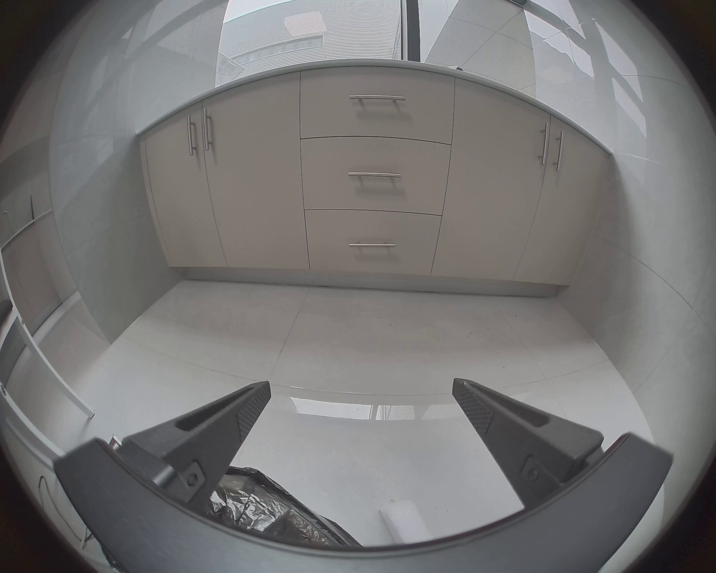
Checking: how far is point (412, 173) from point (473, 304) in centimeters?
55.8 cm
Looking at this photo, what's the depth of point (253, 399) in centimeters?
6.4 cm
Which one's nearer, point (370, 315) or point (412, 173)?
point (412, 173)
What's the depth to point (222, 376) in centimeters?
43.0 cm
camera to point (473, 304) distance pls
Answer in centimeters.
72.8 cm
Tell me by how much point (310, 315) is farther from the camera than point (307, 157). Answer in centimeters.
15.6 cm
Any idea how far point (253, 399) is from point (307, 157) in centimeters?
62.9 cm
